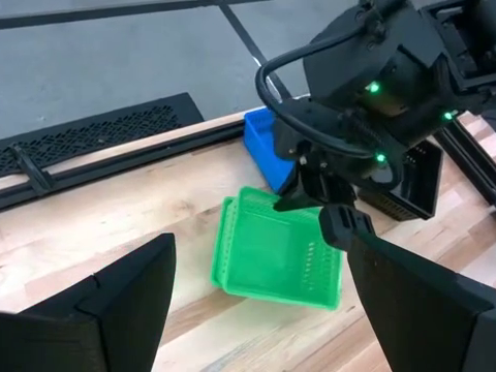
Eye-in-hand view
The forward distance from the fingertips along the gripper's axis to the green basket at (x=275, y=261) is 11.0 inches.
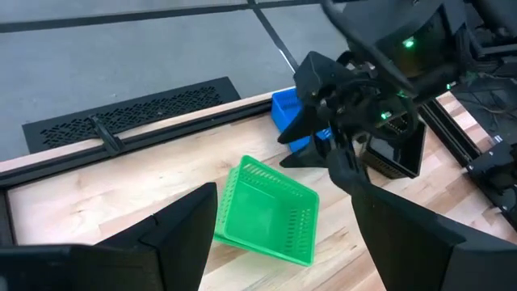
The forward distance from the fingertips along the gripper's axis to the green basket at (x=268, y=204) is 11.3 inches.
